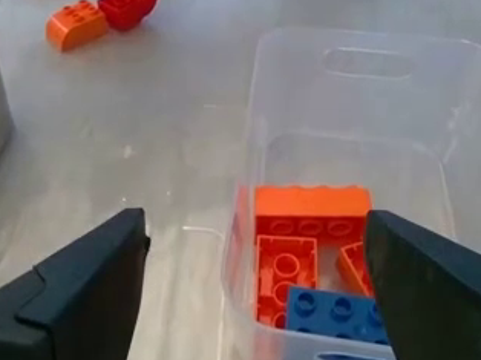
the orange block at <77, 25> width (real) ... 36 mm.
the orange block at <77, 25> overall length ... 54 mm.
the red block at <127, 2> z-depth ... 448 mm.
